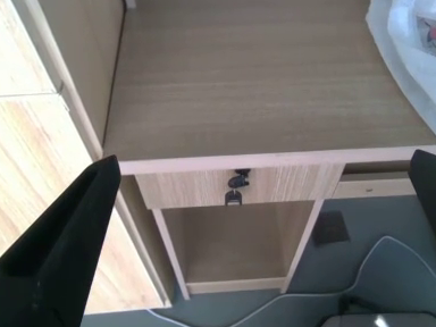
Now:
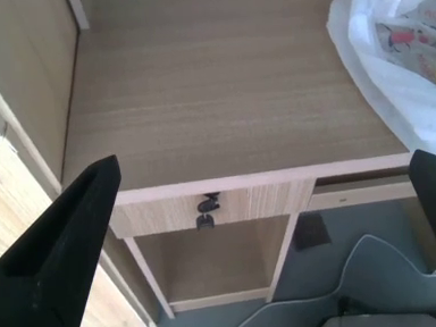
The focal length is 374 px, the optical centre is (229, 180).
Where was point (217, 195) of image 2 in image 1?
[247, 172]
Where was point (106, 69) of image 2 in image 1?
[149, 46]
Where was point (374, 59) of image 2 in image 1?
[412, 50]
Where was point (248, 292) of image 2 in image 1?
[264, 280]
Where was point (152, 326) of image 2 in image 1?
[168, 304]
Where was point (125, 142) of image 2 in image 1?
[163, 114]
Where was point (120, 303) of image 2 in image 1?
[142, 276]
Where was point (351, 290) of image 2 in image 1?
[364, 290]
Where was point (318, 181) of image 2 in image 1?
[347, 167]
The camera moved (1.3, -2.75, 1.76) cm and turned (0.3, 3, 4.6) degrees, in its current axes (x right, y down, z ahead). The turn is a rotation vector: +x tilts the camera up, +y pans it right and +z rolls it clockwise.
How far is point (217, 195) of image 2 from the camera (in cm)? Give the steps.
In image 1: (247, 172)
Lens distortion: small
Corrected for the turn = (247, 172) rotated by (-0.3, -3, -4.6) degrees = (227, 173)
Parallax in y = 173 - 195 = -22 px
Pixels from centre = 173 - 180 = -7 px
Depth = (focal length * move down - pixels from centre * move ahead) / parallax = (374 * (-2.75) - (-7) * 1.76) / (-22) = (-1028.5 - (-12.32)) / (-22) = -1016.18 / (-22) = 46.2 cm
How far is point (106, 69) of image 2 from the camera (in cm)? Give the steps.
In image 1: (149, 46)
Lens distortion: small
Corrected for the turn = (149, 46) rotated by (-0.3, -3, -4.6) degrees = (118, 54)
Parallax in y = 54 - 69 = -15 px
Pixels from centre = 54 - 180 = -126 px
Depth = (focal length * move down - pixels from centre * move ahead) / parallax = (374 * (-2.75) - (-126) * 1.76) / (-15) = (-1028.5 - (-221.76)) / (-15) = -806.74 / (-15) = 53.8 cm
